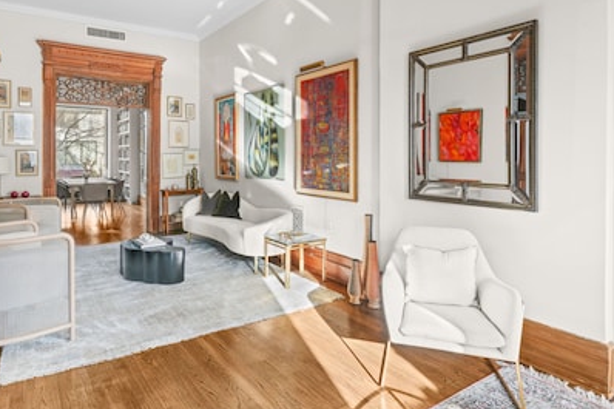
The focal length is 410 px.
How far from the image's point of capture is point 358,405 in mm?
2383

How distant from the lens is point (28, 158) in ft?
17.9

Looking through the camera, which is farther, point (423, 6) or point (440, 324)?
point (423, 6)

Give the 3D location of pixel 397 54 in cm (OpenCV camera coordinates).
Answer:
(76, -130, 355)

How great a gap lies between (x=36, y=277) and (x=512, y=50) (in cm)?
352

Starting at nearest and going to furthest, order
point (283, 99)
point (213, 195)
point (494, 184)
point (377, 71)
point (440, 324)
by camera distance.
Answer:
point (440, 324) → point (494, 184) → point (377, 71) → point (283, 99) → point (213, 195)

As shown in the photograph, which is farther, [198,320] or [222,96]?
[222,96]

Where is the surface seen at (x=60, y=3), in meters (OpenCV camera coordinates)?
(-3.49, -2.84, 5.16)

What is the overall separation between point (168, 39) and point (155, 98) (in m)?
1.08

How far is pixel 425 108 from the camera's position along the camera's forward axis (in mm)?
3376

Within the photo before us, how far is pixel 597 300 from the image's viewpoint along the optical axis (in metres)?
2.68

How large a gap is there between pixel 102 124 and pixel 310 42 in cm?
931

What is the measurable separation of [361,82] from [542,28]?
163cm

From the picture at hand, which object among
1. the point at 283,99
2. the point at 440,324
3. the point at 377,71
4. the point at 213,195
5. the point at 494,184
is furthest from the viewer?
the point at 213,195

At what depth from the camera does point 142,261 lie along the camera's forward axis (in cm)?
409

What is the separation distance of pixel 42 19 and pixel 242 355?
18.7 feet

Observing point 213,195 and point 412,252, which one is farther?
point 213,195

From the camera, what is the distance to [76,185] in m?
8.39

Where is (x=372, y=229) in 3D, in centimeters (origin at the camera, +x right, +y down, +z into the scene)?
(60, 21, 409)

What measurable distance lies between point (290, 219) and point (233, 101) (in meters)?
2.26

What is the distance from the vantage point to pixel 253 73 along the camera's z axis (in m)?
5.54

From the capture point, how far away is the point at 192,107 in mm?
6921

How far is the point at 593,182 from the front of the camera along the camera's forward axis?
261 centimetres
